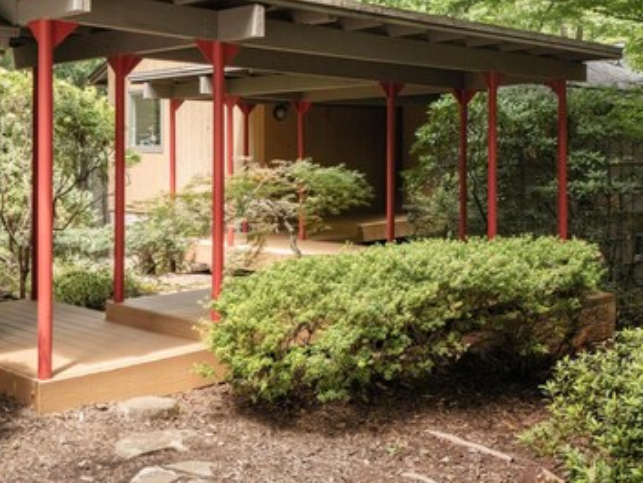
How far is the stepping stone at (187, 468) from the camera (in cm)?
435.5
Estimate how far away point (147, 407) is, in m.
5.309
